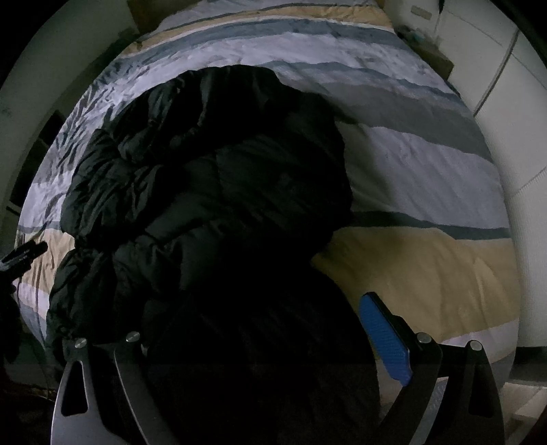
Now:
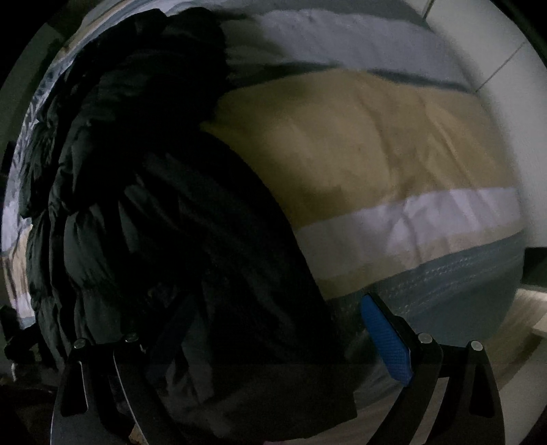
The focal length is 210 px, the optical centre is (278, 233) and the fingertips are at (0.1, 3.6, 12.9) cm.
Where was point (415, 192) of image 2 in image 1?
[449, 338]
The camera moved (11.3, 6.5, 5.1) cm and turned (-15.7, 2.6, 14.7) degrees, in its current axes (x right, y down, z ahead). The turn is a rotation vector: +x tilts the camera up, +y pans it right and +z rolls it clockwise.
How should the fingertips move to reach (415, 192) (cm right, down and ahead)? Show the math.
Same point in image 1: (449, 338)
Lens distortion: too large to triangulate
Depth ≈ 17.8 cm
Right of the camera ≈ 13.9 cm
Down from the camera ≈ -4.2 cm
Offset = (right, down, depth) − fingertips = (13.9, -4.2, 17.8) − (0.1, 3.6, 12.9) = (13.8, -7.8, 4.9) cm
Between the fingers? no
